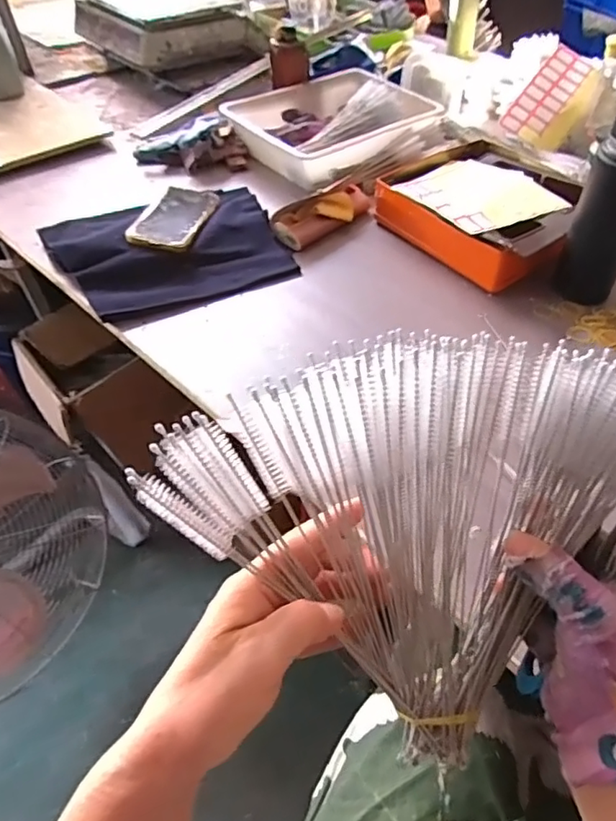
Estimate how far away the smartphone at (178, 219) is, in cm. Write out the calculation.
Edge pixels: (125, 238), (219, 197)
Physical span across the line of sight ≈ 14.2 cm
Span in the image = √((219 - 125)² + (238 - 197)²) = 103 px
Focal length ≈ 550 px
Depth = focal length × physical span / span in the image = 550 × 14.2 / 103 = 75.8 cm
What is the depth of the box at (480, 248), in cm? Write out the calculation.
Edge pixels: (378, 180), (529, 274)
Physical span across the line of sight ≈ 27.0 cm
Span in the image = √((529 - 378)² + (274 - 180)²) = 178 px
Depth = focal length × physical span / span in the image = 550 × 27.0 / 178 = 83.4 cm
